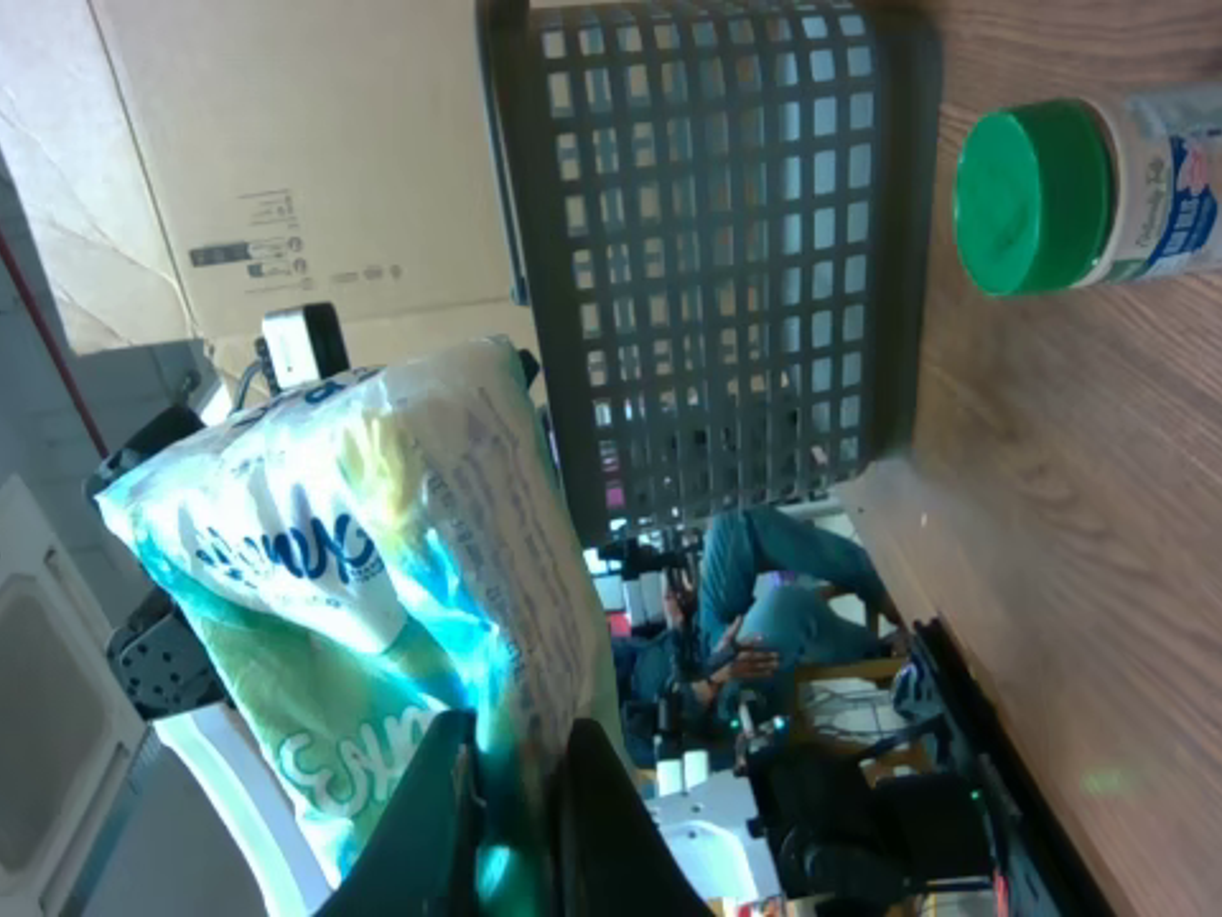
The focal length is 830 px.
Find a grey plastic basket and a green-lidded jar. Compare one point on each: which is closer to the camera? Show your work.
Grey plastic basket: at (711, 192), depth ≈ 52.5 cm
Green-lidded jar: at (1129, 187), depth ≈ 25.7 cm
Comparison: 25.7 < 52.5
Closer: green-lidded jar
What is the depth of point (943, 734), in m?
0.547
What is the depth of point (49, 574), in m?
3.765
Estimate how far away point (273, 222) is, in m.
0.936
